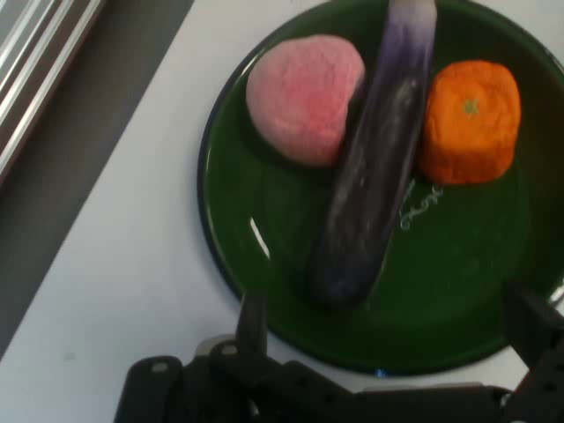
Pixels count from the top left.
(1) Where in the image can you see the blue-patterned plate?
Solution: Blue-patterned plate not found
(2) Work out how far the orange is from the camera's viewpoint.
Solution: About 28.3 cm
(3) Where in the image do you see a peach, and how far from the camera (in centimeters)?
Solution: (304,98), 28.9 cm
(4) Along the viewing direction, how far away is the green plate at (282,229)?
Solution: About 33.1 cm
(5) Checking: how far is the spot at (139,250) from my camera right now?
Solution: About 34.5 cm
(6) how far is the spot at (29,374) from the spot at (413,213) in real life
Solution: About 25.8 cm
